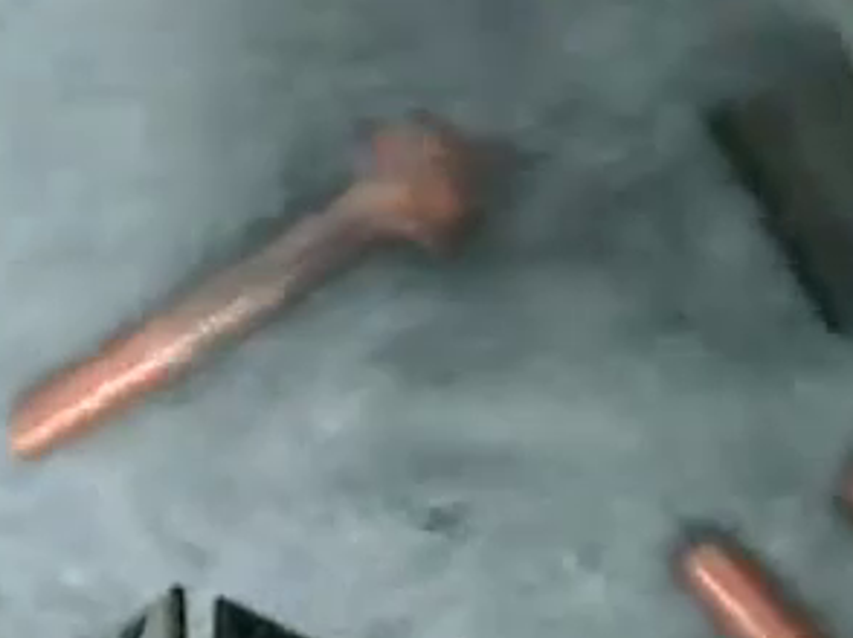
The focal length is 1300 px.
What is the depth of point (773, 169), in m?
0.161
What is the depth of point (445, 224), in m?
0.177
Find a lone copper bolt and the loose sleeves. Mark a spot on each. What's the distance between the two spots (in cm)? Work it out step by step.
Lone copper bolt: pixel (248, 288), depth ≈ 18.3 cm
Loose sleeves: pixel (839, 201), depth ≈ 15.9 cm
Difference in the image plane ≈ 7.3 cm
Depth difference = 18.3 − 15.9 = 2.4 cm
Distance = √(difference in the image plane² + depth difference²) = √(7.3² + 2.4²) = 7.7 cm
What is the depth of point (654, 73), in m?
0.169
